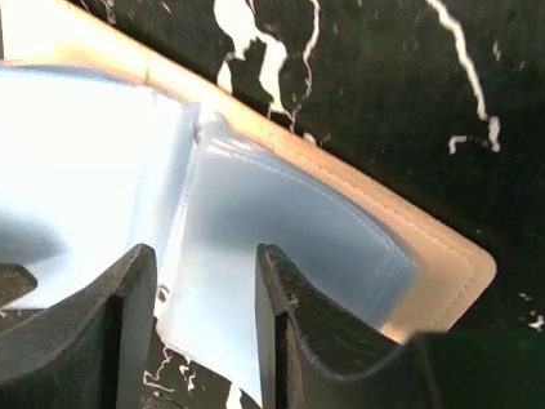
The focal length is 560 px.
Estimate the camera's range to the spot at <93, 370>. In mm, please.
96 millimeters.
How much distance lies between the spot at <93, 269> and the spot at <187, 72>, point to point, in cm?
7.2 centimeters.
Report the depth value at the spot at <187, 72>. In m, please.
0.147 meters.
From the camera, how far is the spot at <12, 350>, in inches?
3.0 inches.
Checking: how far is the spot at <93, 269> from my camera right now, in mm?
175 millimeters.
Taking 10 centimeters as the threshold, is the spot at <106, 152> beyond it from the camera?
Yes.
